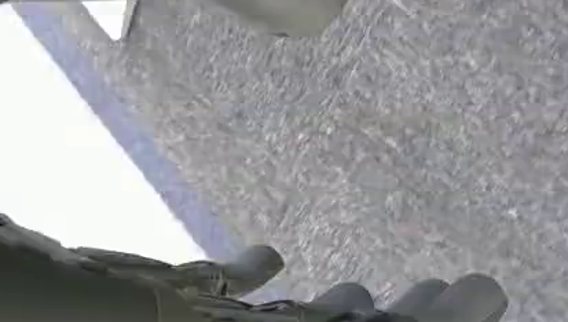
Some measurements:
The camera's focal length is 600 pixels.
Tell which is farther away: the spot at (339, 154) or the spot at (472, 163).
The spot at (339, 154).
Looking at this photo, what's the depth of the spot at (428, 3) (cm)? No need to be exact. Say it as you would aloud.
Eighty-six centimetres.
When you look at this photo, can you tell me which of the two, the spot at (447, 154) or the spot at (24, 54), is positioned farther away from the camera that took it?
The spot at (24, 54).
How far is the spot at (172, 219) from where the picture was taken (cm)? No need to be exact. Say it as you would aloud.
One hundred forty-five centimetres.
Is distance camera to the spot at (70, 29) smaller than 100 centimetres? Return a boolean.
False
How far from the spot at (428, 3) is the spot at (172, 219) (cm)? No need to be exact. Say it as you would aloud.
Eighty-four centimetres.
